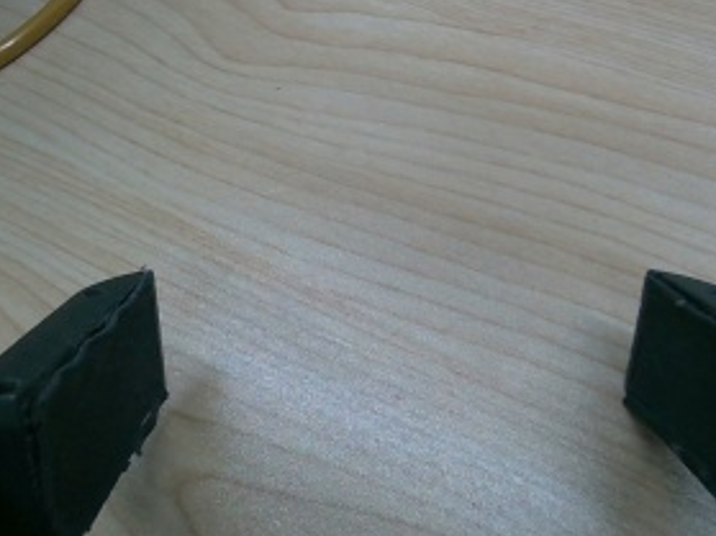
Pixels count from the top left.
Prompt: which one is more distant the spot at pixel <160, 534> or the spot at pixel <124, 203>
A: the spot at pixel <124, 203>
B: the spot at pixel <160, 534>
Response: A

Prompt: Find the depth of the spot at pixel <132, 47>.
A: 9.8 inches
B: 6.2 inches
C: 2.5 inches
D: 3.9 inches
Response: B

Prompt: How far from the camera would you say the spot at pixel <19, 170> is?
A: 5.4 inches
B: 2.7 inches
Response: A

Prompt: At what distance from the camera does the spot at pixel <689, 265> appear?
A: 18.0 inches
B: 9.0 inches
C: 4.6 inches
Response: C

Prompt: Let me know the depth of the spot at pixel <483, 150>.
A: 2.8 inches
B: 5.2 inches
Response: B

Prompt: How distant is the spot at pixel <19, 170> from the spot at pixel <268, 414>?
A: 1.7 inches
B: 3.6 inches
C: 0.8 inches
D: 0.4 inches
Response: B

